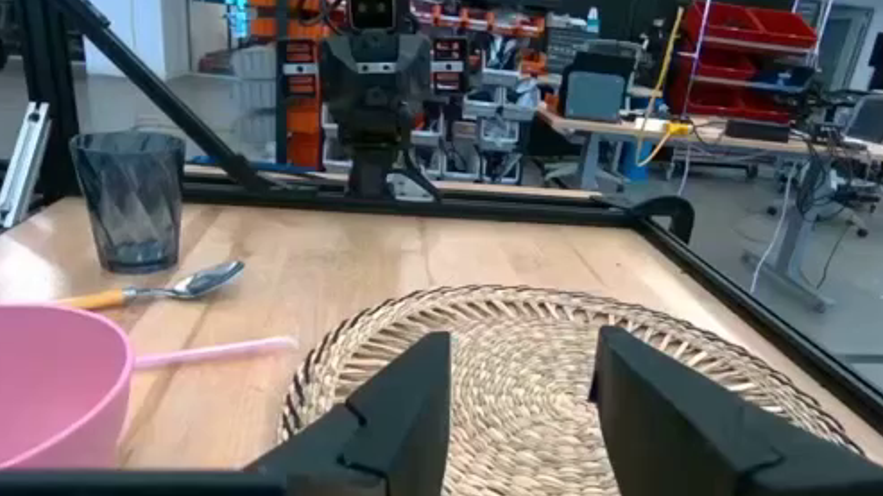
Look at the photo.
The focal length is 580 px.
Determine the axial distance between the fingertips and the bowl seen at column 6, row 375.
Roughly 17 centimetres.
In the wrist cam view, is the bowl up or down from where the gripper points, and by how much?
11 centimetres down.
